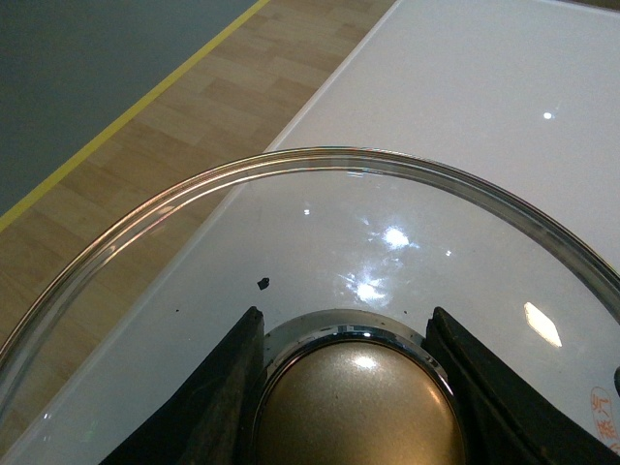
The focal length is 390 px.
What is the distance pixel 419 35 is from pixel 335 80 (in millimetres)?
133

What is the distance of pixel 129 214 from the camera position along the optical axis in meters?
0.157

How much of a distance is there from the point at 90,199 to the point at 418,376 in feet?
4.532

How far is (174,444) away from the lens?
0.192 feet

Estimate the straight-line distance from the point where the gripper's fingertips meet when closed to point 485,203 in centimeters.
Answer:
10.0

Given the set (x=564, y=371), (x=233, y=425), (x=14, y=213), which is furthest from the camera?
(x=14, y=213)

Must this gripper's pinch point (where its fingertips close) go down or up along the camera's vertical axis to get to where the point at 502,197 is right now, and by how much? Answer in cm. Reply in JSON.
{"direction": "up", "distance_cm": 3.9}

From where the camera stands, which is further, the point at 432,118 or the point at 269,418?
the point at 432,118

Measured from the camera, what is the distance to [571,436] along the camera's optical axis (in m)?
0.062

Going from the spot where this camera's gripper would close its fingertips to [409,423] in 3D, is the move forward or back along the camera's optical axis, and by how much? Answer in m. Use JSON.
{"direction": "back", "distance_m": 0.028}

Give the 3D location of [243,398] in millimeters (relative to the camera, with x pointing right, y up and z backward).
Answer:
(-13, -31, -75)

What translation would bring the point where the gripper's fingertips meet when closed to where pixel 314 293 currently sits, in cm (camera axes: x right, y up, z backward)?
(-0.5, -1.8, -17.9)

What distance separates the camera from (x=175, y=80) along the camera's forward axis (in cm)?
159.5

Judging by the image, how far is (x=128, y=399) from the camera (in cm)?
25.5

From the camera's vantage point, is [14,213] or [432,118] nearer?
[432,118]

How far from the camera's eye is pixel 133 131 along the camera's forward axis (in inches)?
55.80

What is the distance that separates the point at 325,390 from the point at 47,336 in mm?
117

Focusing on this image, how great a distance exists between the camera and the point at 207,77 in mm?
1601

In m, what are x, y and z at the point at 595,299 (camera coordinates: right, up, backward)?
(0.112, -0.024, -0.151)

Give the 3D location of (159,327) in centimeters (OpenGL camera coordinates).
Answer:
(-10.8, -6.5, -27.8)

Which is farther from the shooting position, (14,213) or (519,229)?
(14,213)

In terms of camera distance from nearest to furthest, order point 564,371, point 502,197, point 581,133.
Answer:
point 502,197 < point 564,371 < point 581,133

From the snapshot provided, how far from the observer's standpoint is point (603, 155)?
0.347 metres

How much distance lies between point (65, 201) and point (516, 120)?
1.316 metres

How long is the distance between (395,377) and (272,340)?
2.8 centimetres

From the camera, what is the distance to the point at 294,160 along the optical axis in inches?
6.89

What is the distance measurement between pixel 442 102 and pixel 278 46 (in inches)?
59.97
